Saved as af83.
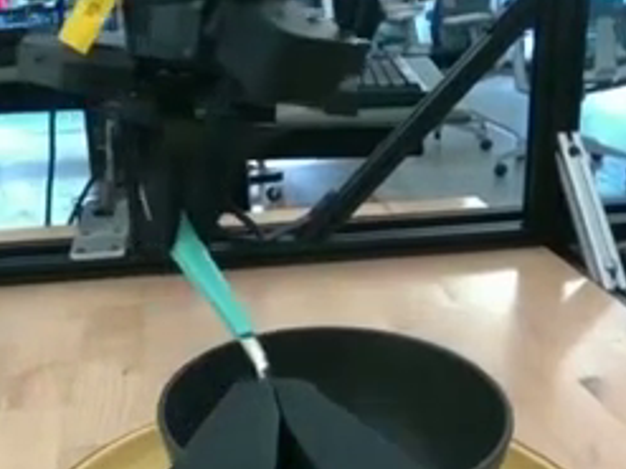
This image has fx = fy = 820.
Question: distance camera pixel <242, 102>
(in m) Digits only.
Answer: 0.400

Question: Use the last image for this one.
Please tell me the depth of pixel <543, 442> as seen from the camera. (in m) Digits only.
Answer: 0.479

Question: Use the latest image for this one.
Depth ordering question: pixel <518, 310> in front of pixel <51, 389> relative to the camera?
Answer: no

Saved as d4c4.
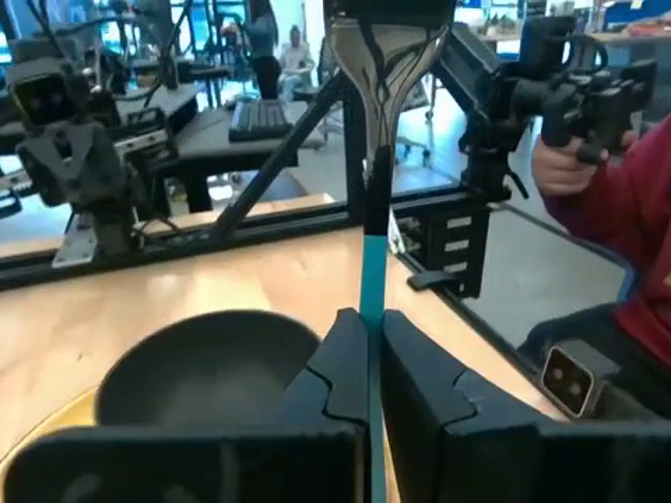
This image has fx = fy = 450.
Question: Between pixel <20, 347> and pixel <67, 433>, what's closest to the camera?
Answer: pixel <67, 433>

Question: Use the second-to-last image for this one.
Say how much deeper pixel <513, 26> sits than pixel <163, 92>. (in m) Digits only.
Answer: 0.356

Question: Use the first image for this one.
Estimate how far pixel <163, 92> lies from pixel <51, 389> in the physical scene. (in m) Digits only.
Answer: 0.248

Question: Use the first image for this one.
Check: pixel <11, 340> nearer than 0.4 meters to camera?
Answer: no

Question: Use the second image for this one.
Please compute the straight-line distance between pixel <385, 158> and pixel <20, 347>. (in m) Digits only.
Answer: 0.518

